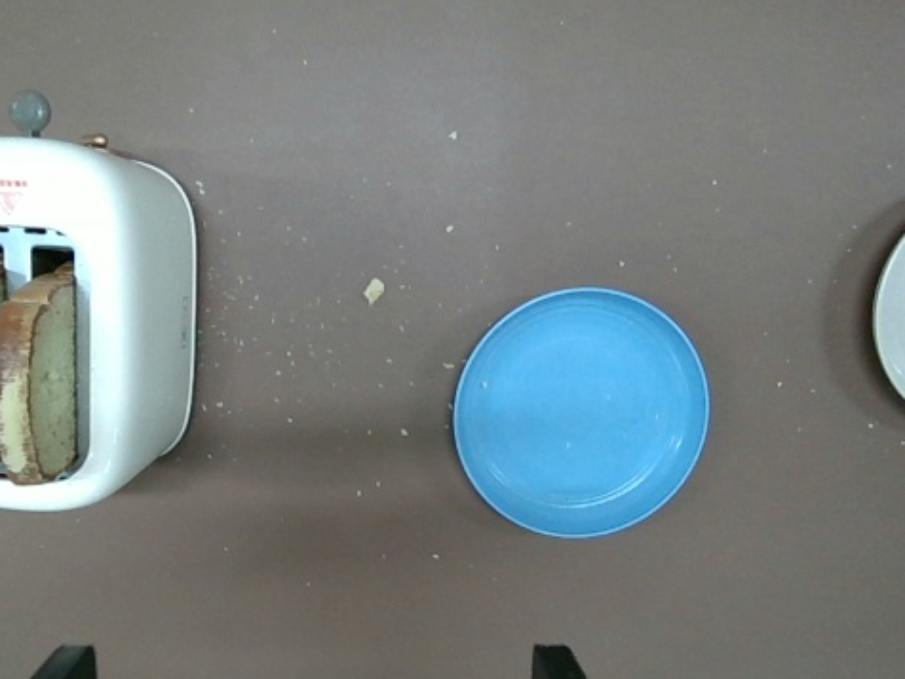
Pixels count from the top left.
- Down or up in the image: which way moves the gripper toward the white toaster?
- up
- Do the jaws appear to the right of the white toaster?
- yep
